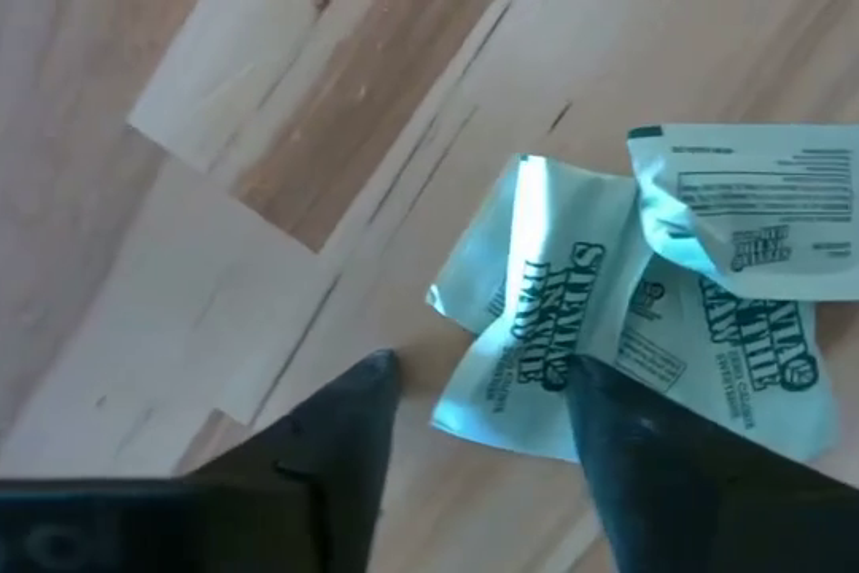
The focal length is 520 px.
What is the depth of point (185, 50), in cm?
9.0
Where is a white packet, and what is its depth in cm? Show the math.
Pixel: (772, 198)
Edges: (767, 126), (767, 298)
Size in the image = 298 - 126 = 172 px
Real size: about 3.2 cm
Distance = focal length * real size / size in the image = 520 * 3.2 / 172 = 9.7 cm
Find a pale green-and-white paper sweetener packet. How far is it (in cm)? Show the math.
Pixel: (718, 349)
Edges: (436, 309), (812, 306)
Size in the image = sqrt((812 - 436)^2 + (309 - 306)^2) = 376 px
Real size: about 7.3 cm
Distance = focal length * real size / size in the image = 520 * 7.3 / 376 = 10.1 cm
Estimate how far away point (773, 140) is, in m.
0.094
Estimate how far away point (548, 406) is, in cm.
10.1
